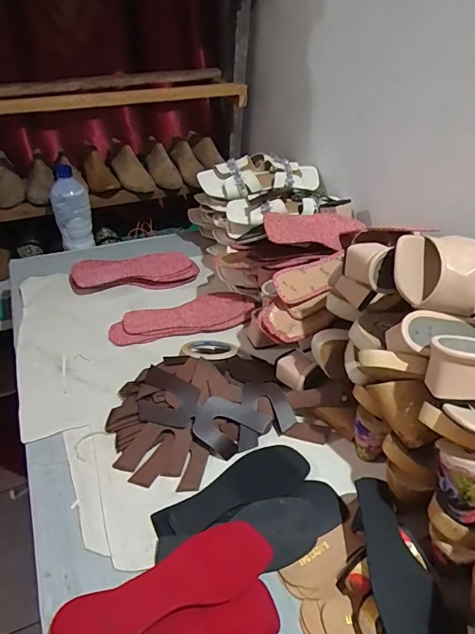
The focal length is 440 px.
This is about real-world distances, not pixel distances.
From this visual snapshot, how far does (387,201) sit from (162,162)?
60.8 cm

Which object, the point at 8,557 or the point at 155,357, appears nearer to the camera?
the point at 155,357

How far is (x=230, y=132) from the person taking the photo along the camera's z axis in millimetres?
1263

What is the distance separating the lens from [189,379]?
2.330ft

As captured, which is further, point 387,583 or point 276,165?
point 276,165

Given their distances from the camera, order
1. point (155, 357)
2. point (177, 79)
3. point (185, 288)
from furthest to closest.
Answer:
point (177, 79), point (185, 288), point (155, 357)

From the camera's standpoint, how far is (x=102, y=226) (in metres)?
1.357

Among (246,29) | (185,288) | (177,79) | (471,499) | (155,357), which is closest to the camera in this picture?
(471,499)

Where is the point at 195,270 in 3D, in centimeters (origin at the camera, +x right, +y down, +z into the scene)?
(-9.5, -10.5, 99.0)

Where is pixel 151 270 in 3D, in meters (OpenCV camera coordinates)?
(-0.189, -0.101, 0.967)

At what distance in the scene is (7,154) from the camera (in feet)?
4.136

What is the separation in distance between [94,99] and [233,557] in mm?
979

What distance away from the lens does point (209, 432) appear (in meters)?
0.671

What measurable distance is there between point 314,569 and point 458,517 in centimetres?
18.8

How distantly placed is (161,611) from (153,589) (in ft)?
0.077

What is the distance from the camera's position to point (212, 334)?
2.859 feet

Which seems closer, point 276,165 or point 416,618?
point 416,618

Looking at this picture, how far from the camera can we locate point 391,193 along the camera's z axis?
1001mm

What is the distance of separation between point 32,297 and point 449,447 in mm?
814

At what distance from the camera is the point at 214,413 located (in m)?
0.682

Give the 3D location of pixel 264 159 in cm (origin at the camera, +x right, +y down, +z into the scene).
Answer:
(6.2, -35.7, 100.0)

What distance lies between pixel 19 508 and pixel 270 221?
124.2 cm

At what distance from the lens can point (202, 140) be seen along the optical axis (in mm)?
1324
